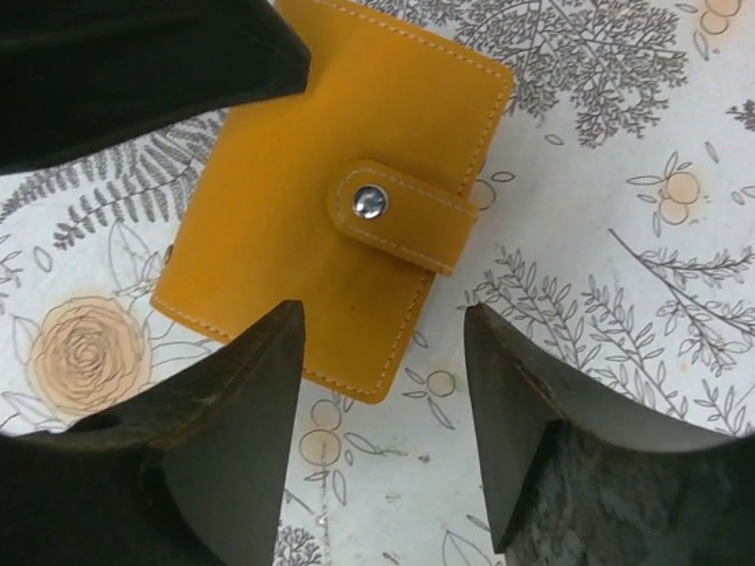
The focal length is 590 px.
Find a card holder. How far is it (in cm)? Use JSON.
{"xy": [330, 218], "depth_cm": 16.4}
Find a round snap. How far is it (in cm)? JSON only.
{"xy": [369, 200], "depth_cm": 15.9}
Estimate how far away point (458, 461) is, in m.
0.177
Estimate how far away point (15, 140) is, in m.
0.107
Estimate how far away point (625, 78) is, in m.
0.181
